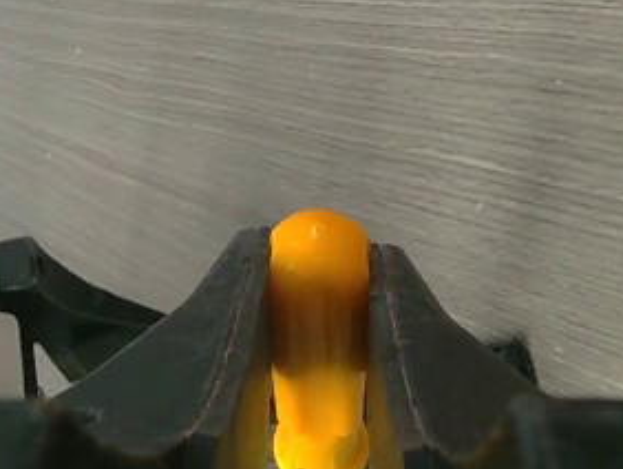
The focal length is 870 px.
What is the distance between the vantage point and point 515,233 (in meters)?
0.28

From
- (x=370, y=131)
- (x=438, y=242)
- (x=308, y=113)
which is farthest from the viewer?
(x=308, y=113)

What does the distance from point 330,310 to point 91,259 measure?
393 mm

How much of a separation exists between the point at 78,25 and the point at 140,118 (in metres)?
0.10

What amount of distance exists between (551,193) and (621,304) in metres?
0.04

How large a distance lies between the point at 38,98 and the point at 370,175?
0.31 metres

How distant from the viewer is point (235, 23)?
15.52 inches

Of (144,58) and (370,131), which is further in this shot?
(144,58)

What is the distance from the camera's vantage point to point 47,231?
1.812 ft

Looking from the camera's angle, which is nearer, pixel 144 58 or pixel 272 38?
pixel 272 38

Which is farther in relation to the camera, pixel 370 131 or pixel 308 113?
pixel 308 113

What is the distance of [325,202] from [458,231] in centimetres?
7.0

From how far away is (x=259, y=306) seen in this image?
11.1cm

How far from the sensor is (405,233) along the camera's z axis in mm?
316

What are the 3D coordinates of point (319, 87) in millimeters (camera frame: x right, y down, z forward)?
(3, -60, 350)

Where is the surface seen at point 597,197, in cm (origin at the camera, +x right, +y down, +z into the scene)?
(8.5, -1.1, 25.6)

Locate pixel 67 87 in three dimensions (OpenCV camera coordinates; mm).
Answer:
(-150, -91, 530)

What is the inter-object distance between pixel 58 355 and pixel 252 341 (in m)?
0.26

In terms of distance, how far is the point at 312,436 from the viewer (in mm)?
157

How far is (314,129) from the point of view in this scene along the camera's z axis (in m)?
0.35

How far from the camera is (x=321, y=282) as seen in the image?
130 millimetres

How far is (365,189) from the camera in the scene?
13.03 inches

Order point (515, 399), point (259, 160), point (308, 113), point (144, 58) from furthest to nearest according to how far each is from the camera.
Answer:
point (144, 58) > point (259, 160) > point (308, 113) > point (515, 399)
